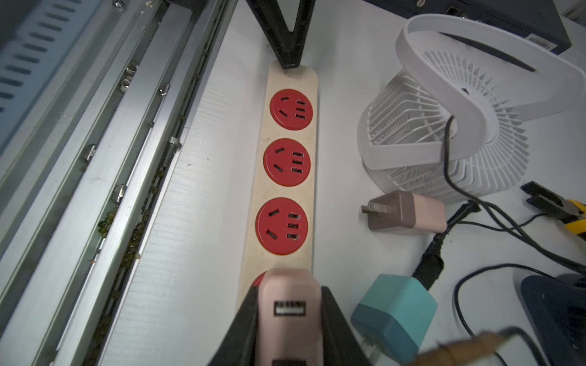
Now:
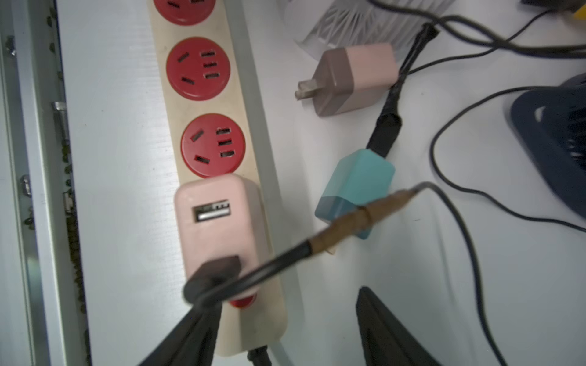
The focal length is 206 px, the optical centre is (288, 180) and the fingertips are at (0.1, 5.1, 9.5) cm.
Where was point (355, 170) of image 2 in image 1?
[404, 294]
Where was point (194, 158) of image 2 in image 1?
[265, 231]
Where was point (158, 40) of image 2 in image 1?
[264, 132]
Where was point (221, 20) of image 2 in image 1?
[312, 133]
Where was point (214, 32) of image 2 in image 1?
[305, 140]
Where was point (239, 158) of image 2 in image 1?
[301, 243]
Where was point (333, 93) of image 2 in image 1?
[397, 223]
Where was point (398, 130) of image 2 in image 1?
[440, 271]
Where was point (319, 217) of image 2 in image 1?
[356, 323]
